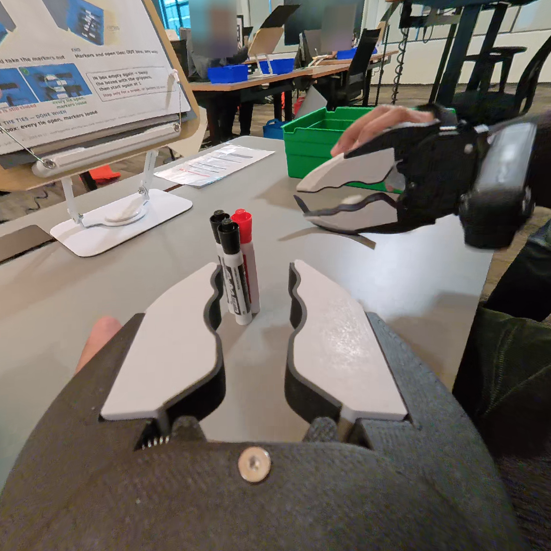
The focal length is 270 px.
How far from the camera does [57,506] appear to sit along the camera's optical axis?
44 mm

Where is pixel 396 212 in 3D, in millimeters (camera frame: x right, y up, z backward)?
(116, 60, -268)

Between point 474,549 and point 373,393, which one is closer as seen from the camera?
point 474,549

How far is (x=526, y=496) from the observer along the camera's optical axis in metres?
0.190

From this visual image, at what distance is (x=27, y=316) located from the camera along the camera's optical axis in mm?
304

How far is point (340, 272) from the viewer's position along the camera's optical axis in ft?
1.145

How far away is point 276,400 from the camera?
222 millimetres

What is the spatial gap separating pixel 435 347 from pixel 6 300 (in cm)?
51.1

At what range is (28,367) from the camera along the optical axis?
0.250 meters

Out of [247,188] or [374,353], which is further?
[247,188]

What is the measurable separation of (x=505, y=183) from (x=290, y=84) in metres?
3.069

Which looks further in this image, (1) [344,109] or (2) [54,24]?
(1) [344,109]

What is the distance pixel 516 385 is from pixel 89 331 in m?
0.459

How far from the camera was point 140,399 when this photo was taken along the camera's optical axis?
6.2cm

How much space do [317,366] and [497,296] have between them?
3.541ft

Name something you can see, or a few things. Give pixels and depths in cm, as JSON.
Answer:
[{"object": "instruction sheet", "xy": [62, 52], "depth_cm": 32.1}, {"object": "green bin", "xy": [319, 144], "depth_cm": 52.9}, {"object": "grey table", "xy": [45, 309], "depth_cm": 31.2}, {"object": "laminated sheet", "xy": [213, 165], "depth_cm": 69.9}]

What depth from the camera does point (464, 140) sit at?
218mm

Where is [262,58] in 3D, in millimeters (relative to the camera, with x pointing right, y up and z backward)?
(-133, 1963, -2473)
